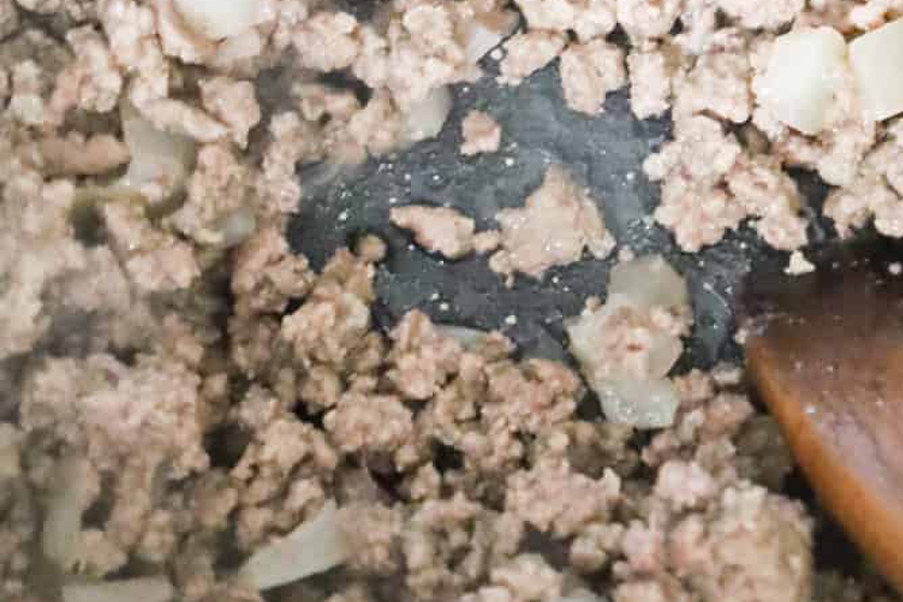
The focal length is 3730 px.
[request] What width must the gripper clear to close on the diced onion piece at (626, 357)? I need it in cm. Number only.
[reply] 1.1
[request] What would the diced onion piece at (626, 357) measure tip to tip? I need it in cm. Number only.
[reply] 1.6
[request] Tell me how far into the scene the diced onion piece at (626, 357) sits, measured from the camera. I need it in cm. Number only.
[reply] 35.4
